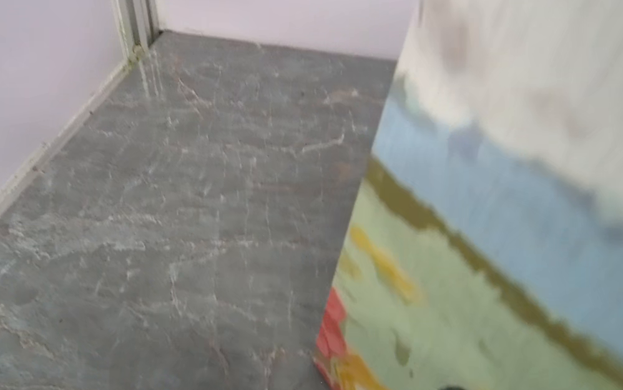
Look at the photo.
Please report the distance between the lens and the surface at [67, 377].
196 mm
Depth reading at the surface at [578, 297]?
93 mm
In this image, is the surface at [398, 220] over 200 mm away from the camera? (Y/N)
N
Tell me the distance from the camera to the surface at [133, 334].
216 mm
